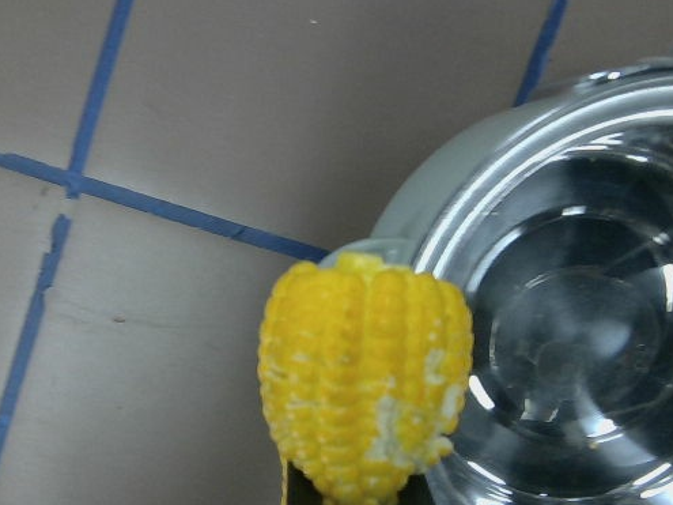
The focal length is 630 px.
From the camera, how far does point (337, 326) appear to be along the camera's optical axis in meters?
0.137

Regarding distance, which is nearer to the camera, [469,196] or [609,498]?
[469,196]

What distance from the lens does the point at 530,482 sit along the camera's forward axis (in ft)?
1.140

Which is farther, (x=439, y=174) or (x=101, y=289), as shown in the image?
(x=101, y=289)

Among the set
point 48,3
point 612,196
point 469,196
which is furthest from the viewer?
point 48,3

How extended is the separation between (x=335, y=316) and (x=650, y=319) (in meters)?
0.286

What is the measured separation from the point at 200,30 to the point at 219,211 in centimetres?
10.5

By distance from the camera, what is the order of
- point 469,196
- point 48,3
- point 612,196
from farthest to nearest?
point 48,3
point 612,196
point 469,196

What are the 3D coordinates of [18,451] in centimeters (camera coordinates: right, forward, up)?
(-19.7, 37.7, -12.3)

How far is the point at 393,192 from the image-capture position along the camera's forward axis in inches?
15.01

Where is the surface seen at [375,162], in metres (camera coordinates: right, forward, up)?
(0.023, 0.379, 0.053)

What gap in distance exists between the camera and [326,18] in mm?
370

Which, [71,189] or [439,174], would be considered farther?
[71,189]

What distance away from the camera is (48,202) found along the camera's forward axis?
1.201 ft

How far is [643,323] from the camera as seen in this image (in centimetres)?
36.3

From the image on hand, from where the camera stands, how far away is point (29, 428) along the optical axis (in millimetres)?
376

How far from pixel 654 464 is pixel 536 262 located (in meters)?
0.127

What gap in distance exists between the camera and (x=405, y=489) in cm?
13.7

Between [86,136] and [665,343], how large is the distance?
1.155 feet

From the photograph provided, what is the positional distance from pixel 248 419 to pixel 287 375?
0.863 ft

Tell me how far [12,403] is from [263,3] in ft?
0.928

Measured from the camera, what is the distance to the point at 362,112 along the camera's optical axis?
0.376m

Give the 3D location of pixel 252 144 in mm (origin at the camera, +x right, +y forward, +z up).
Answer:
(-50, 373, 63)
